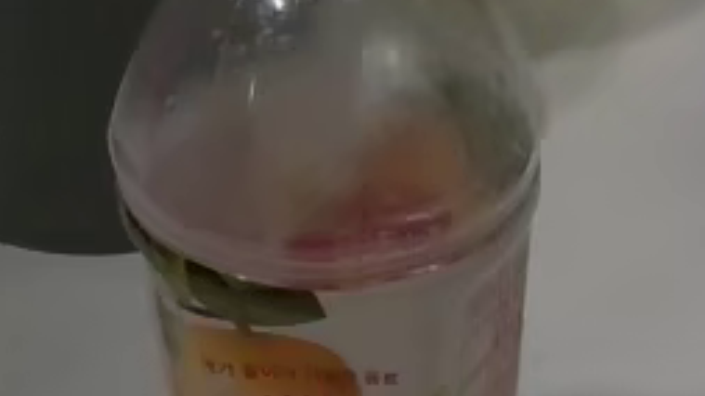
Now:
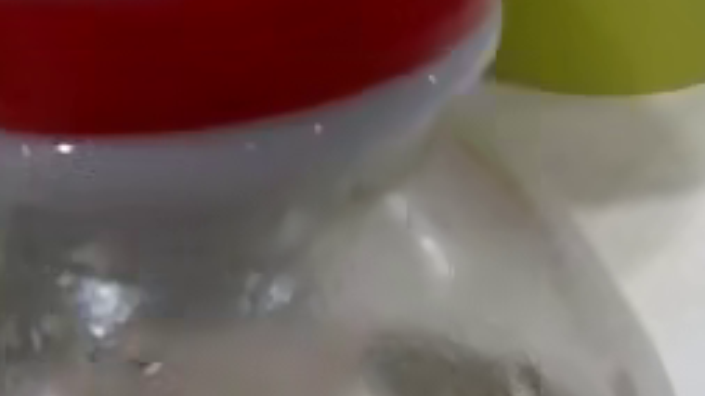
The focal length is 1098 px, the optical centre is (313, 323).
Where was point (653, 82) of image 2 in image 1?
out of view
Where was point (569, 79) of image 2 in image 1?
out of view
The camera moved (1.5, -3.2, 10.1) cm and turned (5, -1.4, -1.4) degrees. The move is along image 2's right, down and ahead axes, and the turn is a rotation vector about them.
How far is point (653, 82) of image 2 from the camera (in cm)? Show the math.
Same point in image 1: out of view, so can't triangulate
Estimated depth ≈ 45.0 cm
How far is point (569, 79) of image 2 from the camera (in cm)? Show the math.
Same point in image 1: out of view, so can't triangulate
Estimated depth ≈ 45.3 cm
